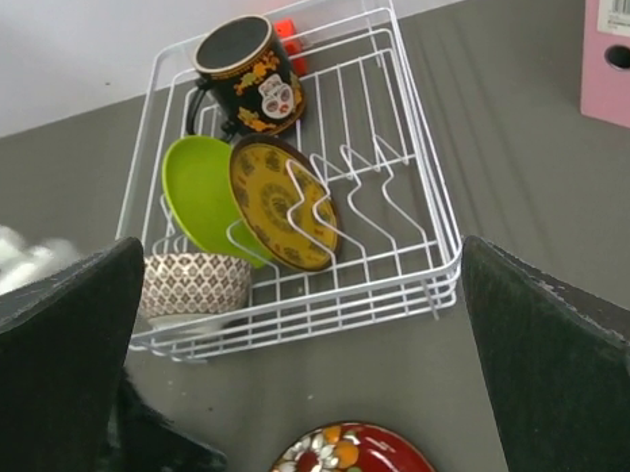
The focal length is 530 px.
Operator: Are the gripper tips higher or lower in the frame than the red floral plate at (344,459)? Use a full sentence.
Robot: In the frame, the gripper tips appear higher than the red floral plate at (344,459).
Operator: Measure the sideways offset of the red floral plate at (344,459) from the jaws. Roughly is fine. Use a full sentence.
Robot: To line the gripper up with the red floral plate at (344,459), it needs to move 0.03 m right.
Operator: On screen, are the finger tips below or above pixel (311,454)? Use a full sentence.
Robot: The finger tips appear above pixel (311,454) in the picture.
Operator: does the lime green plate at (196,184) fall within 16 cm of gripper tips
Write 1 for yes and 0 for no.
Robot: 0
